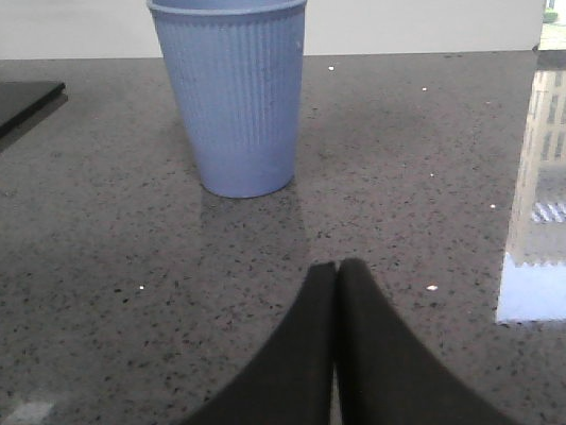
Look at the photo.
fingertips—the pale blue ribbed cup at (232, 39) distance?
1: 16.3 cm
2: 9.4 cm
1: 16.3 cm
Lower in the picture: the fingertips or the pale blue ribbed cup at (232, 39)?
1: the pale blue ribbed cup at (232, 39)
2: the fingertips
2: the fingertips
